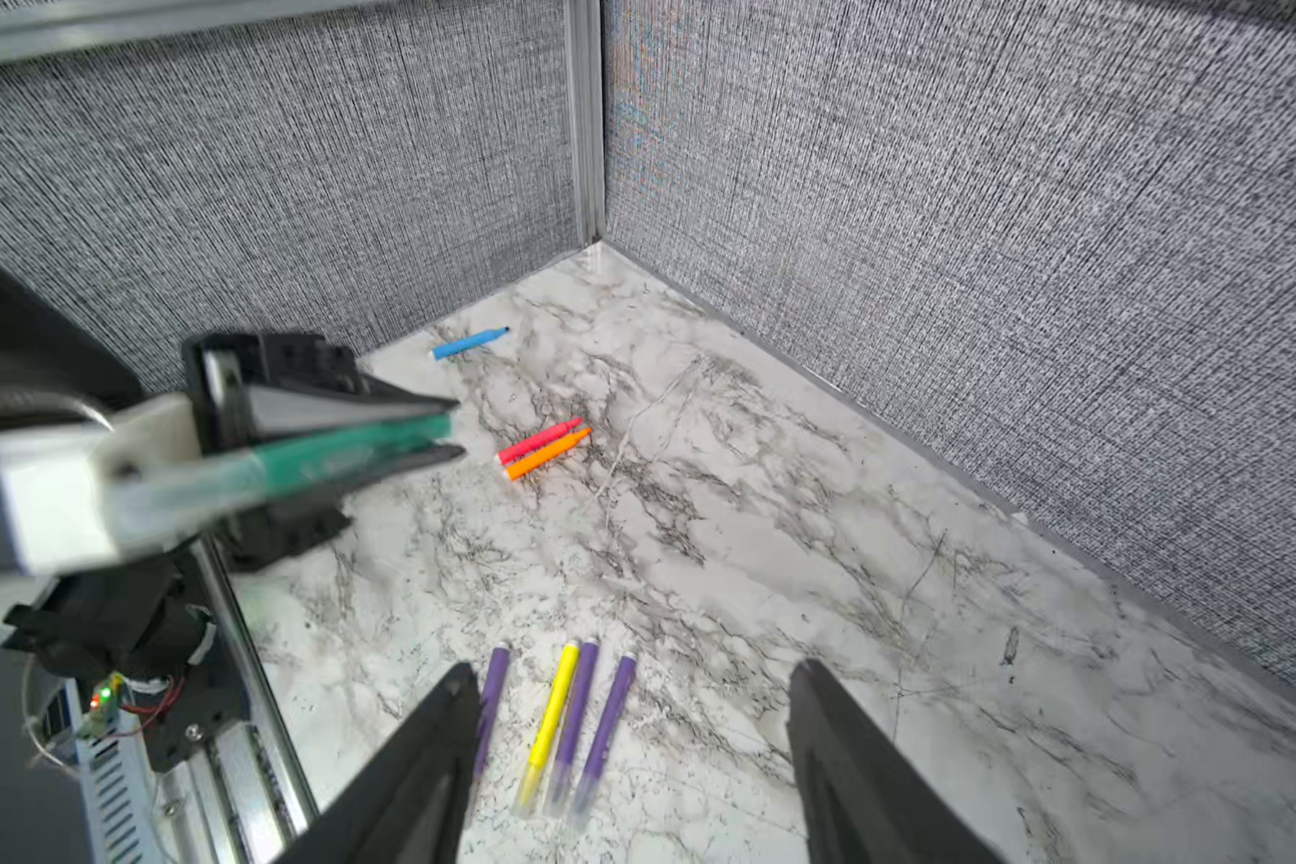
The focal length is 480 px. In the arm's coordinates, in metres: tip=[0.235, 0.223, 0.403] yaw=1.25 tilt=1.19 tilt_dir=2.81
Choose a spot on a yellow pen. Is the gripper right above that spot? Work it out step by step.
Yellow pen: at (539, 754)
Going straight down, the gripper lands at: (627, 837)
Offset right in the picture: about -0.077 m
Offset up in the picture: about 0.050 m
Picture right, in the arm's axes = (cos(yaw), sin(yaw)) = (cos(1.25), sin(1.25)) = (0.315, 0.949)
Picture up, in the arm's axes = (-sin(yaw), cos(yaw)) = (-0.949, 0.315)
Move = offset right * picture right + offset up * picture up = -0.077 * (0.315, 0.949) + 0.050 * (-0.949, 0.315) = (-0.072, -0.057) m
Target = tip + move = (0.235, 0.223) + (-0.072, -0.057) = (0.163, 0.166) m
Length of the move = sqrt((-0.072)^2 + (-0.057)^2) = 0.092 m
Lined up (within 0.02 m)? 0.092 >= 0.02, so no
